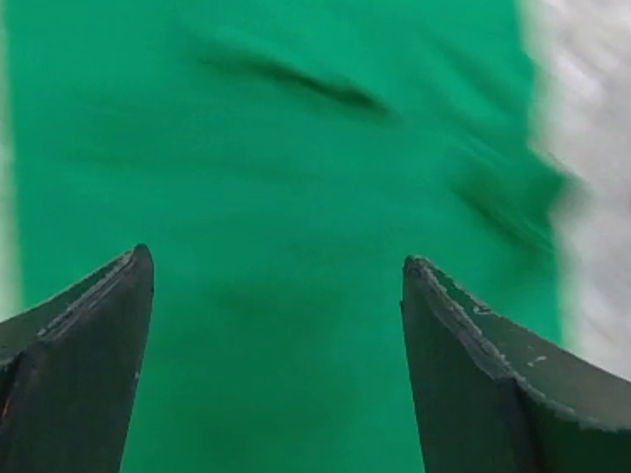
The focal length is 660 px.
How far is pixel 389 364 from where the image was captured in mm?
286

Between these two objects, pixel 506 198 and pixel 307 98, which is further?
pixel 506 198

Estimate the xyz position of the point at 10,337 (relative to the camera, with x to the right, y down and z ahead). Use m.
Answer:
(-0.044, 0.014, 0.095)

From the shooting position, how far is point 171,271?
0.25 meters

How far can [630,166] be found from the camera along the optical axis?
36.9cm

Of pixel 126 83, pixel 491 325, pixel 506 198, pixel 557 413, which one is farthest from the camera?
pixel 506 198

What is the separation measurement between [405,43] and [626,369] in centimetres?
20.5

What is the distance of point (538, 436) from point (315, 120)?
22.8cm

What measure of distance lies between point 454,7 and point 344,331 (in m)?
0.17

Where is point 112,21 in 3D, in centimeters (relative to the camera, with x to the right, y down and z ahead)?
(-7.9, -8.4, 25.1)

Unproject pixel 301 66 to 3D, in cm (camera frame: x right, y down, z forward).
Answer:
(-0.6, -7.4, 28.2)

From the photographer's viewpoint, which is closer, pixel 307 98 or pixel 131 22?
pixel 131 22

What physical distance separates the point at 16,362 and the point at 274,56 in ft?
0.70

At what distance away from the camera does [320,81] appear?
28.6cm

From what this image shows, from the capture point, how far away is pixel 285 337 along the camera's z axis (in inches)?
10.56

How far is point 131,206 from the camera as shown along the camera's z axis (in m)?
0.25

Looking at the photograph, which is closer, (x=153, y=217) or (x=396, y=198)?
(x=153, y=217)

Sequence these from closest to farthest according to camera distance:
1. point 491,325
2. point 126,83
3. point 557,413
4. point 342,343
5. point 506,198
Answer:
point 557,413 < point 491,325 < point 126,83 < point 342,343 < point 506,198

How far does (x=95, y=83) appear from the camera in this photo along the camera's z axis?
247mm

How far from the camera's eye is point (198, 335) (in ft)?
0.83

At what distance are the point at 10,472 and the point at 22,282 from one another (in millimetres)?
167

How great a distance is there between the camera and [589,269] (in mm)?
348

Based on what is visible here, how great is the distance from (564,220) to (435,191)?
3.28 inches
